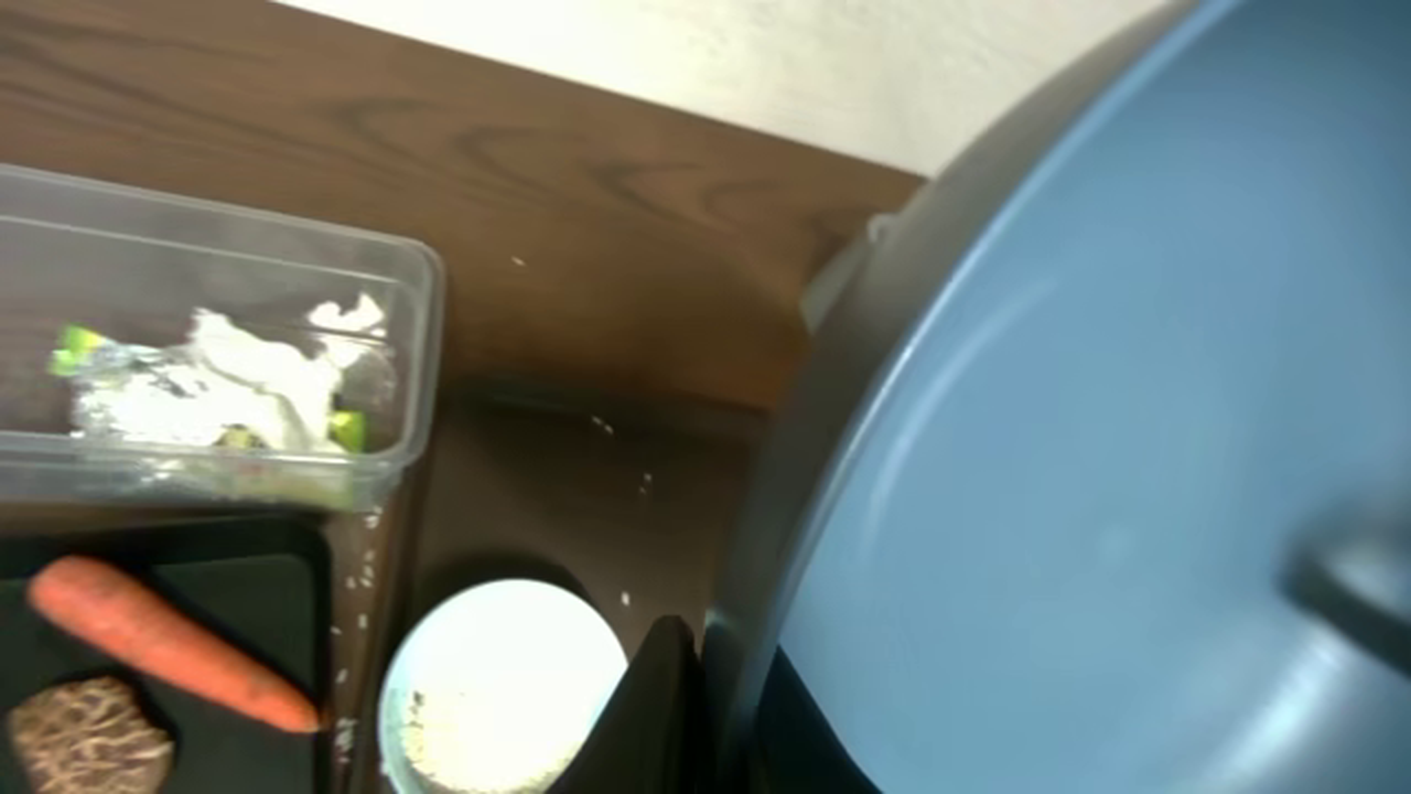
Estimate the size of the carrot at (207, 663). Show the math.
Actual span ≈ 13.7 cm
Edges: (39, 571), (317, 724)
Apparent span = √((317 − 39)² + (724 − 571)²) = 317 px
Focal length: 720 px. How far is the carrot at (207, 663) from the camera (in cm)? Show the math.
Distance = focal length × actual span ÷ apparent span = 720 × 13.7 ÷ 317 = 31.1 cm
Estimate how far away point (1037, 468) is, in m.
0.12
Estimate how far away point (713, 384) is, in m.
0.54
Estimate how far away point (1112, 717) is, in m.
0.14
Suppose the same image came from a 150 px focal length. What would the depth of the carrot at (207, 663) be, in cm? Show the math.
Distance = focal length × actual span ÷ apparent span = 150 × 13.7 ÷ 317 = 6.5 cm
